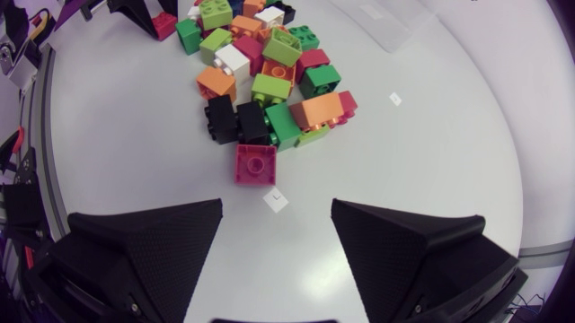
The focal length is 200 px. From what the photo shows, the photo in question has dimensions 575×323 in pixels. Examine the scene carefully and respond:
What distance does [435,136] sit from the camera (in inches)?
8.86

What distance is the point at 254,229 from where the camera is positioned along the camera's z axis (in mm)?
167

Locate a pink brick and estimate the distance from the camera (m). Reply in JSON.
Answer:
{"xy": [256, 166], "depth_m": 0.168}

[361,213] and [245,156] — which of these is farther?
[245,156]

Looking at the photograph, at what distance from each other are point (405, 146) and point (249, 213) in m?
0.191

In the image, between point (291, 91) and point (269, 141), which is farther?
point (291, 91)

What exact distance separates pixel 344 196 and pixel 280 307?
0.124m

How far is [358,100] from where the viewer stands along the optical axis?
0.217 metres

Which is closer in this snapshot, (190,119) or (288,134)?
(288,134)

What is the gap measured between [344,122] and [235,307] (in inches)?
8.14

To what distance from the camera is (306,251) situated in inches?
6.55

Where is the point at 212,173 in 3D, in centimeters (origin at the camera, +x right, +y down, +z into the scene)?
(-5.9, 2.0, 17.4)

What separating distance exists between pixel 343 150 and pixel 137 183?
206 mm

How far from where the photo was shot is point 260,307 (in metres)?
0.146

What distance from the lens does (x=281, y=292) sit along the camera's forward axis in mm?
153

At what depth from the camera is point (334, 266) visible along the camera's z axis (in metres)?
0.165

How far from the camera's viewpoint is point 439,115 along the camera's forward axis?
0.783 ft

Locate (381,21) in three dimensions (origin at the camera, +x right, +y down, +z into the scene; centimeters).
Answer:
(14.5, -18.5, 22.2)
